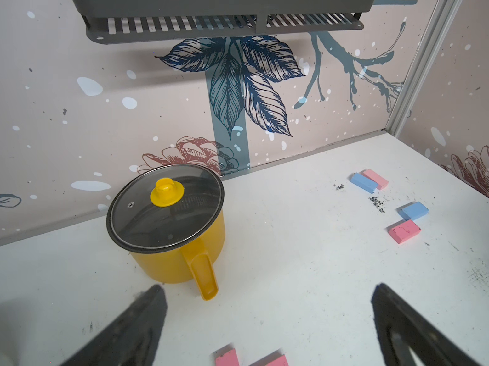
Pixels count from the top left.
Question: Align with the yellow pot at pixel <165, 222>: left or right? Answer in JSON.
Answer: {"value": "left"}

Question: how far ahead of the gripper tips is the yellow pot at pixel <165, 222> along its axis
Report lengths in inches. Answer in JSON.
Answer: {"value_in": 7.0}

